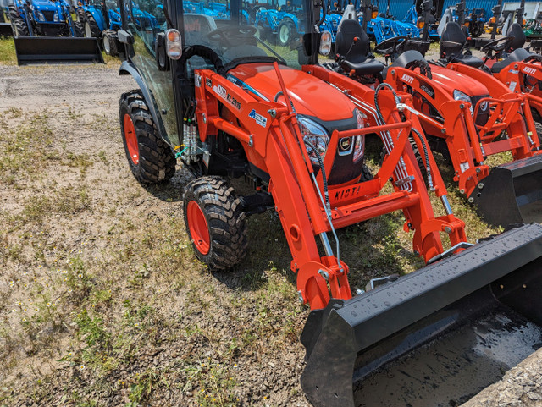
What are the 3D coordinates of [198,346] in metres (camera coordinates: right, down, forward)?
(-0.47, 0.93, 2.66)

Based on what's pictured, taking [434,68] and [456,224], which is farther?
[434,68]

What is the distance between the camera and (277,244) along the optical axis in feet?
12.3

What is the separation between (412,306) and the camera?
202 cm

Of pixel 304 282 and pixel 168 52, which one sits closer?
pixel 304 282

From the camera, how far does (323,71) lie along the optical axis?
12.5 ft

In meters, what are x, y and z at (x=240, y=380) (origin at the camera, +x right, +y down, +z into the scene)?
(-0.18, 1.06, 2.44)

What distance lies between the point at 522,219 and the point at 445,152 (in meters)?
1.47

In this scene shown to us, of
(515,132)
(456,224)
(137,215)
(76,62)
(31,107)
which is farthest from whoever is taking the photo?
(76,62)

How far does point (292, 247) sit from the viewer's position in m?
2.63

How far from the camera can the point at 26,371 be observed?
2.45 m

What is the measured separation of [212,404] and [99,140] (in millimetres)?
4956

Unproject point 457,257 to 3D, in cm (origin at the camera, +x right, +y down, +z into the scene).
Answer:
(105, 30, 229)

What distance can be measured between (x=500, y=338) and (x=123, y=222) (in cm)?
335

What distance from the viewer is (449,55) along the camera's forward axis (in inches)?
267

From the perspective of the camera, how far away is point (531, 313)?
2738 millimetres

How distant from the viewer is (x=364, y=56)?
6.45 m

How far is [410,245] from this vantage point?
385 cm

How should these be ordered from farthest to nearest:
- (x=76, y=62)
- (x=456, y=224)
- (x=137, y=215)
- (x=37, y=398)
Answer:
1. (x=76, y=62)
2. (x=137, y=215)
3. (x=456, y=224)
4. (x=37, y=398)

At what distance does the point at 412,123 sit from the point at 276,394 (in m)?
2.10

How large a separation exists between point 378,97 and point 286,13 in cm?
124

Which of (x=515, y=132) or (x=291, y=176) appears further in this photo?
(x=515, y=132)

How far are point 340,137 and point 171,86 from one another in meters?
1.73
